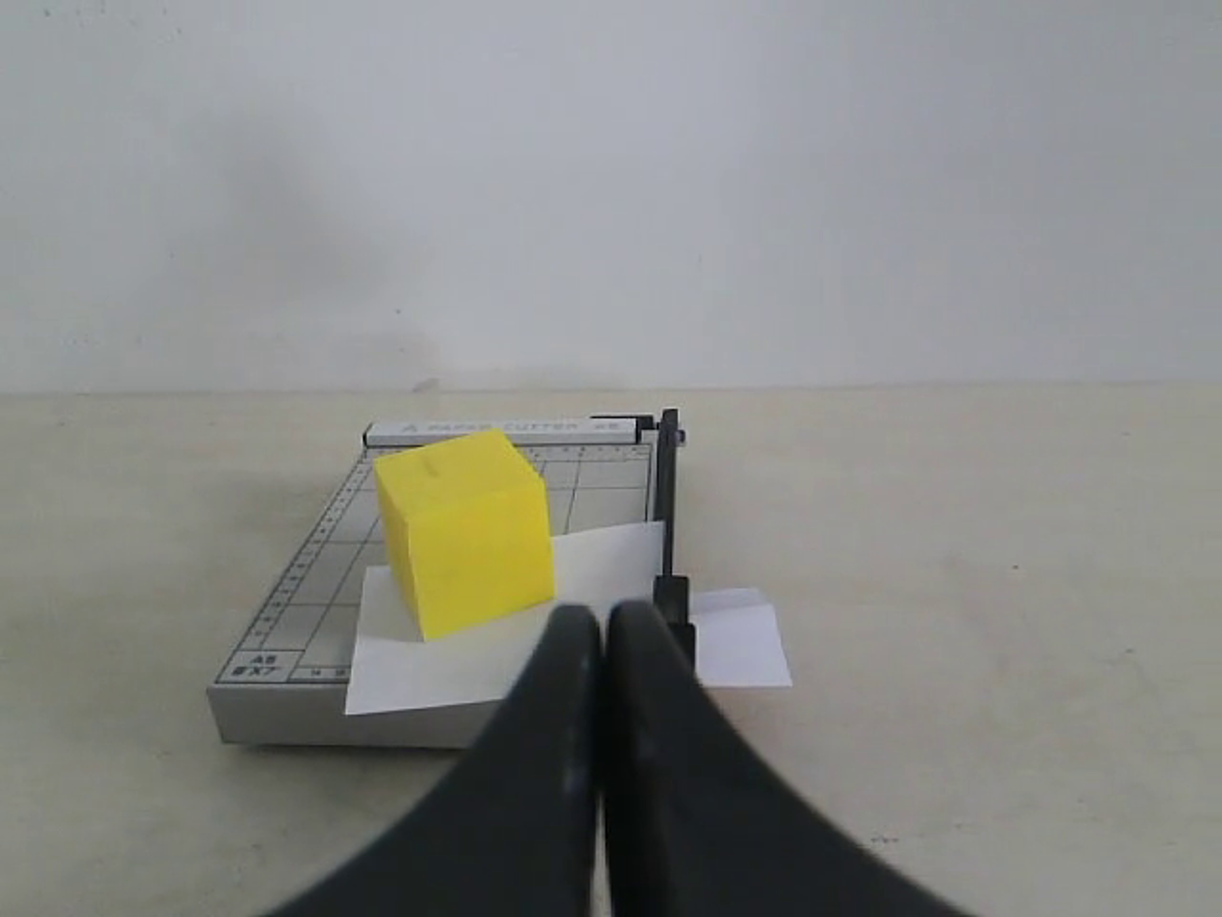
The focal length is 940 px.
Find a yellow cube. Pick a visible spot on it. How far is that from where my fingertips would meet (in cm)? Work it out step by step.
Where the fingertips would meet: pixel (604, 668), depth ≈ 12.0 cm
Yellow cube: pixel (464, 497), depth ≈ 38.6 cm
Forward = object depth − fingertip depth = 38.6 − 12.0 = 26.6 cm
Right of the fingertips ≈ -5.8 cm
Down from the fingertips ≈ 0.1 cm
Straight-line distance = √(forward² + right² + down²) = √(26.6² + (-5.8)² + 0.1²) = 27.2 cm
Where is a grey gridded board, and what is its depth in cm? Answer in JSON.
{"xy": [277, 688], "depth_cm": 38.2}
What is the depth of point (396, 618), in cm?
41.6
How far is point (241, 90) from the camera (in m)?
0.631
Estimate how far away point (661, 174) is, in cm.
62.8
